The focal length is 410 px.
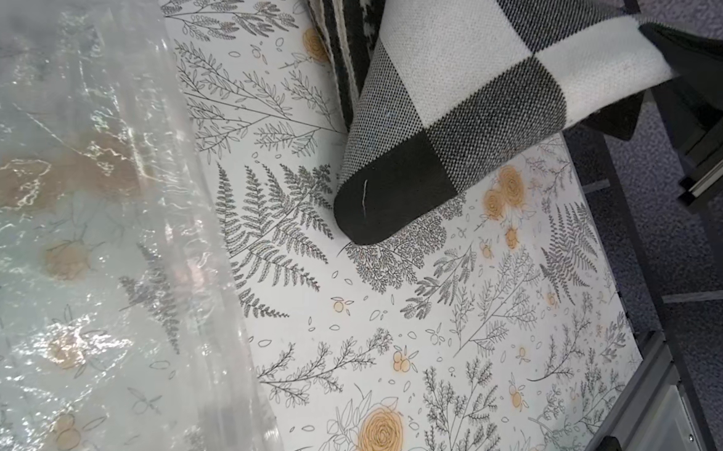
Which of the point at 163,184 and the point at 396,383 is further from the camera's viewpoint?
the point at 396,383

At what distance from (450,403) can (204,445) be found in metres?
0.193

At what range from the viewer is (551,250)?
18.27 inches

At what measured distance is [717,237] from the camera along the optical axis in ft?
1.667

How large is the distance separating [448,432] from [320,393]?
12.2cm

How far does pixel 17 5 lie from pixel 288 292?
0.207 metres

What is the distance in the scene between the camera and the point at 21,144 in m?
0.213

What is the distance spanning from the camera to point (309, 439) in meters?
0.261

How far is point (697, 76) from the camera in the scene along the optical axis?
23.9 cm

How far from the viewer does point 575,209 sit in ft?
1.691

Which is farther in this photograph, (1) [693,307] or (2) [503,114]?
(1) [693,307]

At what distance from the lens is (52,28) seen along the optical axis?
233 millimetres

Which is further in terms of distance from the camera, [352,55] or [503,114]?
[352,55]

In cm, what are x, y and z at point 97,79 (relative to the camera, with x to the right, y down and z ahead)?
(-14.9, -7.7, 24.0)

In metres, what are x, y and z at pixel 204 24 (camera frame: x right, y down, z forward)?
(-0.105, -0.125, 0.285)

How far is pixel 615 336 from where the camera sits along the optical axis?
1.653 feet

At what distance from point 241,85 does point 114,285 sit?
0.147m

